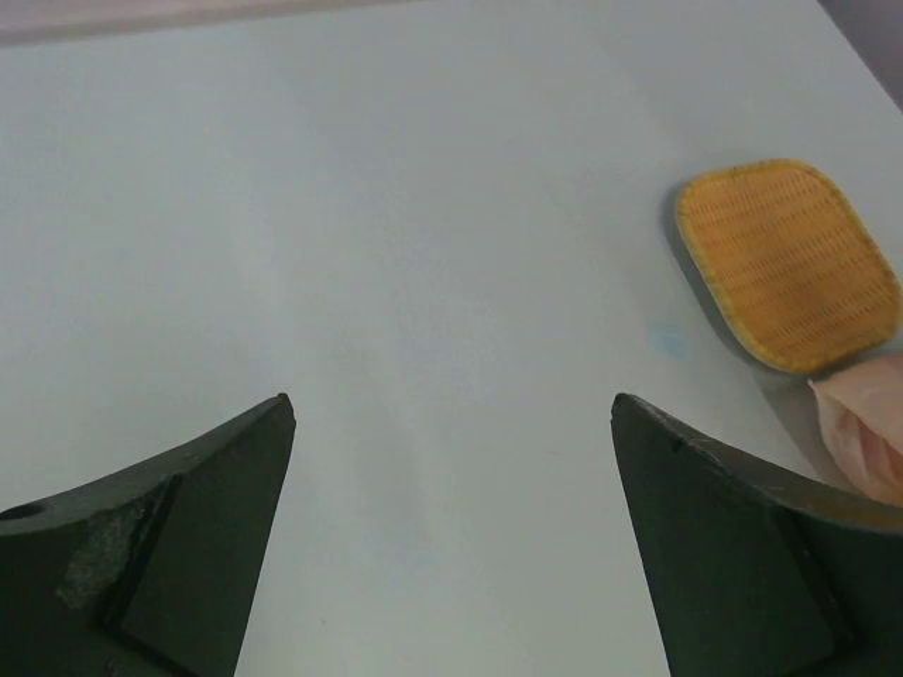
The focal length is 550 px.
Sideways, where's the bag at column 864, row 430 compared to the fingertips? Give it in cm. A rough figure will do.
It comes to 30cm right.

What is the remaining forward travel for the fingers to reach the bag at column 864, row 430? Give it in cm. A rough figure will do.
Looks like 12cm.

